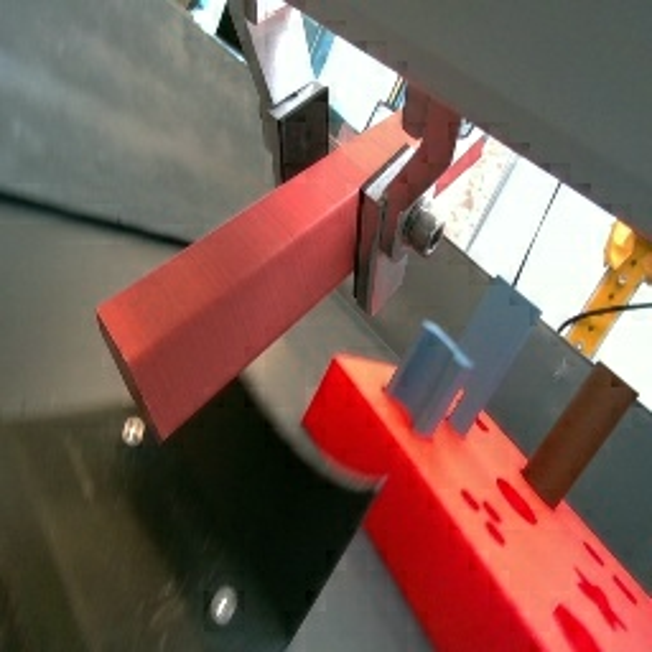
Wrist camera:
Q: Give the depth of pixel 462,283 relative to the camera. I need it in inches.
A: 22.1 inches
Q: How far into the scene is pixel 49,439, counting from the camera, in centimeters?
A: 16.7 centimeters
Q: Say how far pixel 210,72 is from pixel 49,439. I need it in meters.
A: 0.395 meters
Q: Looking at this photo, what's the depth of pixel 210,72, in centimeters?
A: 46.5 centimeters
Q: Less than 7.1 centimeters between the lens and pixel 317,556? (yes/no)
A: no
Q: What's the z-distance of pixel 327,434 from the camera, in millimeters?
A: 291 millimeters
